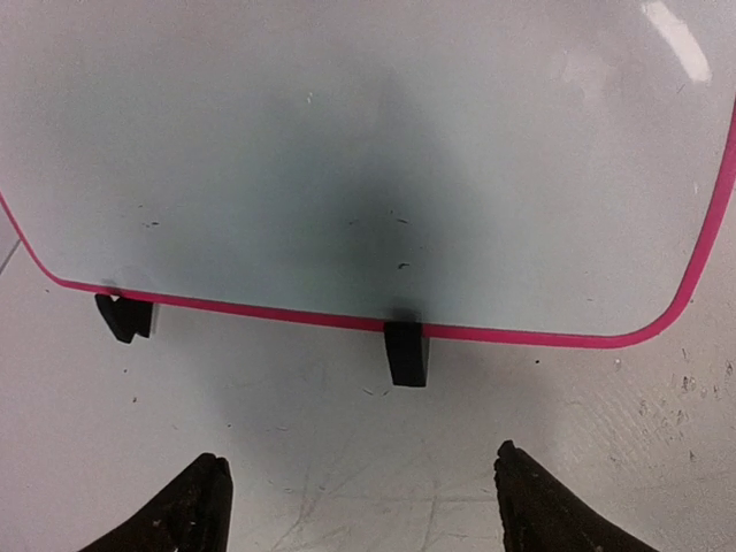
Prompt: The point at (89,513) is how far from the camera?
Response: 0.201 metres

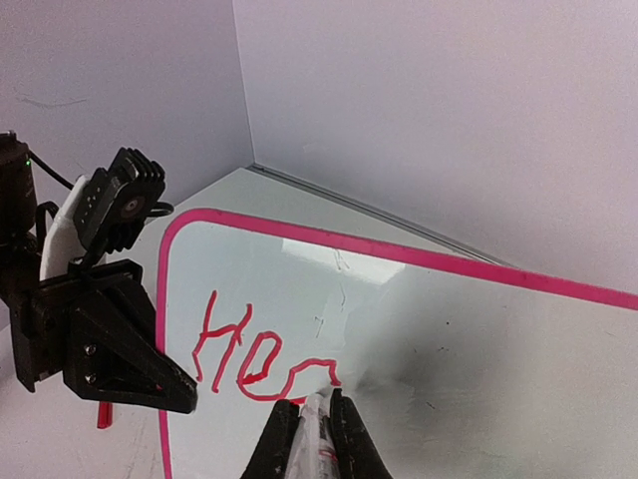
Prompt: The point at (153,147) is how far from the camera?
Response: 0.562 metres

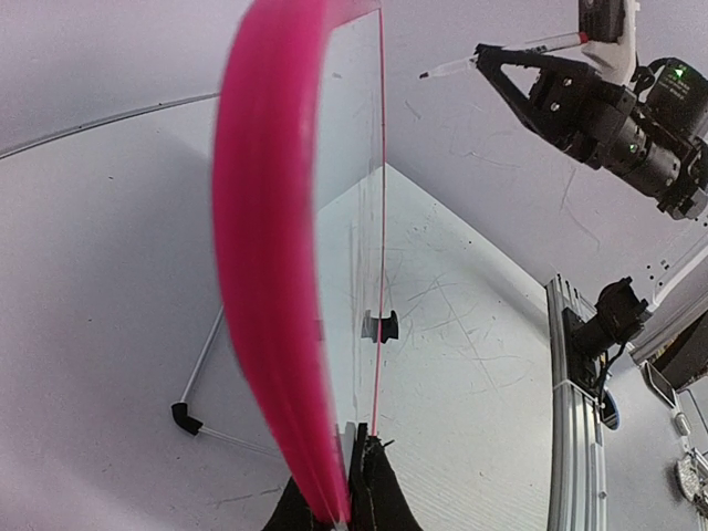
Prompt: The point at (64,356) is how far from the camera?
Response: 0.216 metres

